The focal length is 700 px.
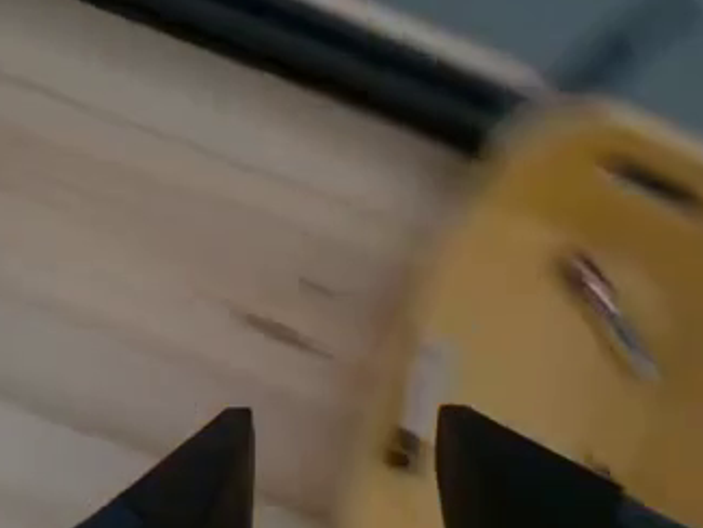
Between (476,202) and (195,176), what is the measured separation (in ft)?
0.294

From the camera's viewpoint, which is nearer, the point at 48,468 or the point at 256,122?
the point at 48,468

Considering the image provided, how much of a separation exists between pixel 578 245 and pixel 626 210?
0.022m

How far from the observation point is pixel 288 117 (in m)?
0.242

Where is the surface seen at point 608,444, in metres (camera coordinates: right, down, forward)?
(0.084, 0.060, 0.238)

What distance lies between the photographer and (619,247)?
240 millimetres

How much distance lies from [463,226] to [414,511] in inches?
3.56

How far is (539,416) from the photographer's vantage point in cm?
23.8

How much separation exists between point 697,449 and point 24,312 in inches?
8.26

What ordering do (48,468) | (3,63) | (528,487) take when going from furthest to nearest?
1. (3,63)
2. (48,468)
3. (528,487)

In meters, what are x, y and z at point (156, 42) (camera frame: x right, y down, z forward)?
(-0.066, -0.075, 0.236)

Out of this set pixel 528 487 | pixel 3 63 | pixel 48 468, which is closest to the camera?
pixel 528 487

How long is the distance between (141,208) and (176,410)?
0.215ft

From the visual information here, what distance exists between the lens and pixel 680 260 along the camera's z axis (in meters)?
0.234

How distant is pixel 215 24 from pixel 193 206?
61 millimetres

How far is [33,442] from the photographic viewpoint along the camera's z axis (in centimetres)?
19.9

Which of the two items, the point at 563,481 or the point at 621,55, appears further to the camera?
the point at 621,55

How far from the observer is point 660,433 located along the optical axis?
0.776 feet

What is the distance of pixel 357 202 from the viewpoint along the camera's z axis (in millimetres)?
241

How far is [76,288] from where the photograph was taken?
0.212 meters

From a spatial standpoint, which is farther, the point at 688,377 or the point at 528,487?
the point at 688,377

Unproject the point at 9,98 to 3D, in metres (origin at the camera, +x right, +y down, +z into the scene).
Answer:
(-0.111, -0.054, 0.220)

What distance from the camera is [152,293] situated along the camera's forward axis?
218mm
